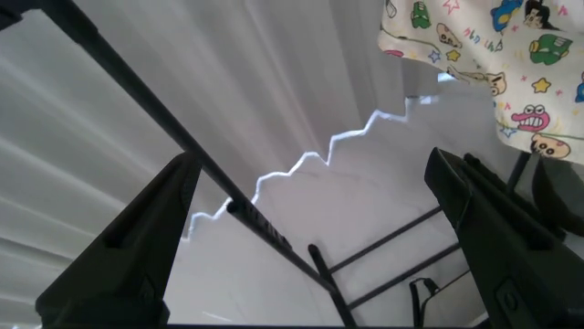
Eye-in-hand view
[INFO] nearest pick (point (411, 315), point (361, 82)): Point (411, 315).
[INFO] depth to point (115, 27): 804 mm.
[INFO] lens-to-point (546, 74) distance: 405 mm.
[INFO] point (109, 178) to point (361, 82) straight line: 1073 mm.
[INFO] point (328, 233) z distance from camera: 1226 mm.
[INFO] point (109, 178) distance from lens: 1111 mm.
